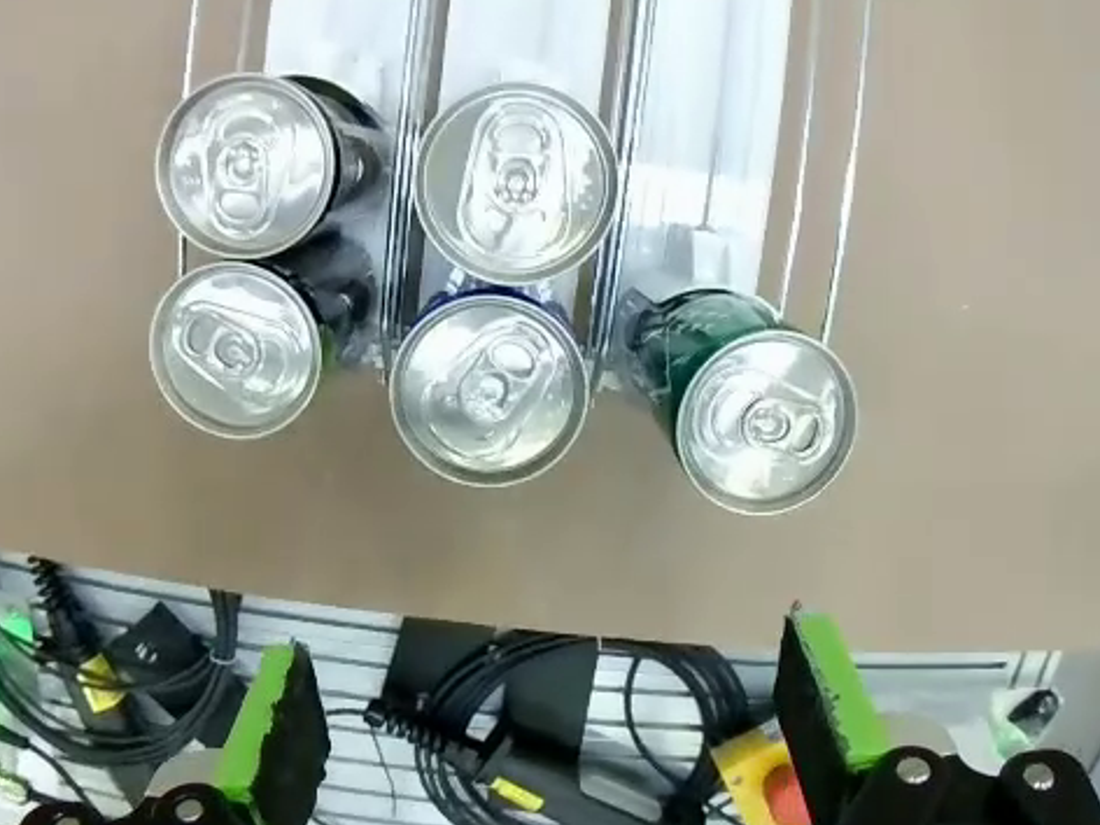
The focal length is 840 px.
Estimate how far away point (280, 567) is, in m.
0.390
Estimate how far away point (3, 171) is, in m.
0.339
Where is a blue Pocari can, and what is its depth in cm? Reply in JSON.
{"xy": [485, 392], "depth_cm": 21.7}
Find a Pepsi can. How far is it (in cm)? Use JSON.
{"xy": [234, 343], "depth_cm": 23.2}
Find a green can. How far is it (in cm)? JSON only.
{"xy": [765, 415], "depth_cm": 21.7}
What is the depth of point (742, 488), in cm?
22.2
